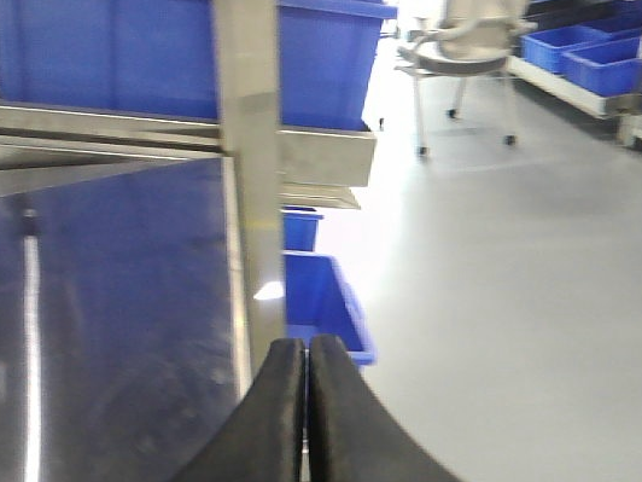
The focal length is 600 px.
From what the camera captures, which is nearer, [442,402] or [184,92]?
[184,92]

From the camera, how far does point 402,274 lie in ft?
6.23

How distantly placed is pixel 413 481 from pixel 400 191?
7.851ft

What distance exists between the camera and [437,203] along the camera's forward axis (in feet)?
7.67

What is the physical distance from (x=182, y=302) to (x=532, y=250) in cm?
180.9

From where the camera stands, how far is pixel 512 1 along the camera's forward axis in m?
2.66

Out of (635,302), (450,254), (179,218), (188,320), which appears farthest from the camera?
(450,254)

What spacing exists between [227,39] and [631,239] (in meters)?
1.90

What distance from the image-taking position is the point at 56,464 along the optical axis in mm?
299

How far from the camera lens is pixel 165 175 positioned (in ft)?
2.01

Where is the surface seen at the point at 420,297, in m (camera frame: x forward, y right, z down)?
(1.789, 0.295, 0.169)

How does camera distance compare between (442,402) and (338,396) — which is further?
(442,402)

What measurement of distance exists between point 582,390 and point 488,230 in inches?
31.62

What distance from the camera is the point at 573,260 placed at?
1.98 meters

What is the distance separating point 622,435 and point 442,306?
22.25 inches

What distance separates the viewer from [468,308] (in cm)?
174.8

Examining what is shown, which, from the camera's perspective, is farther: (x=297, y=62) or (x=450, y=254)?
(x=450, y=254)

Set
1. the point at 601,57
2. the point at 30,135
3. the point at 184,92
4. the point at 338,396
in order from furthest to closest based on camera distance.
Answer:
the point at 601,57
the point at 184,92
the point at 30,135
the point at 338,396

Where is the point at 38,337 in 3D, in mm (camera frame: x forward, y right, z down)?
(375, -178, 61)

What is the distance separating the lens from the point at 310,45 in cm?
71.8

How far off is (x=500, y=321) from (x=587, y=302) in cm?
28.7

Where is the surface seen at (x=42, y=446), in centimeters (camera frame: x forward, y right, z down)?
(30.4, -14.1, 10.4)

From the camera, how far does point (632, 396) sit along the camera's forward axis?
143.9cm
